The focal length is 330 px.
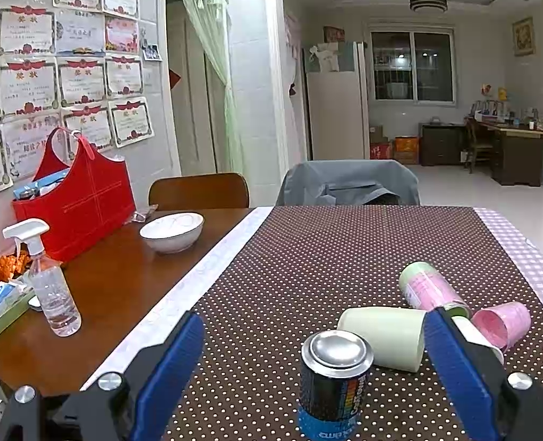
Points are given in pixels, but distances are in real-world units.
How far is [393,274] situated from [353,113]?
3548 millimetres

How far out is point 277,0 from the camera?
222.7 cm

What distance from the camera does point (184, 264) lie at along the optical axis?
28.39 inches

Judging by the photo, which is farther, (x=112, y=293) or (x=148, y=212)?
(x=148, y=212)

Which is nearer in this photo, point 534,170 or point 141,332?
point 141,332

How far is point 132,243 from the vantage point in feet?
2.89

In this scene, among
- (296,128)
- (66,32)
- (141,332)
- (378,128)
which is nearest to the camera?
(141,332)

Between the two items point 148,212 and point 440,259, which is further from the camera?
point 148,212

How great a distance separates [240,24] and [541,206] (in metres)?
3.35

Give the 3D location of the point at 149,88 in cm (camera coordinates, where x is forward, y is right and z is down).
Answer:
(149.0, -63.0, -65.8)

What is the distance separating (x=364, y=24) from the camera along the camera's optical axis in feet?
14.03

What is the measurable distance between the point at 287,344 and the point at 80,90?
1.19 m

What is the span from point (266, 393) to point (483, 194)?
3.58m

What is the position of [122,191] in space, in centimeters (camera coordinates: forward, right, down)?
(105.0, -51.8, -9.9)

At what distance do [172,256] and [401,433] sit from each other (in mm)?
631

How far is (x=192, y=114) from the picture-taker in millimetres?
2476

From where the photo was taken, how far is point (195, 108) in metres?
2.46

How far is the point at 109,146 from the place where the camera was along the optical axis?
1.25 metres

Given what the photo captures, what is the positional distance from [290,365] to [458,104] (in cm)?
526.7

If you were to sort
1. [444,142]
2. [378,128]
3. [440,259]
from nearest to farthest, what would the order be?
[440,259], [444,142], [378,128]

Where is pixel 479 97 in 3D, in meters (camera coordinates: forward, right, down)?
(4.152, 3.199, -1.978)

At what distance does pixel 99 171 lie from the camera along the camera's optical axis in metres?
0.93

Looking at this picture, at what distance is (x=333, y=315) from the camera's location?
1.594 ft
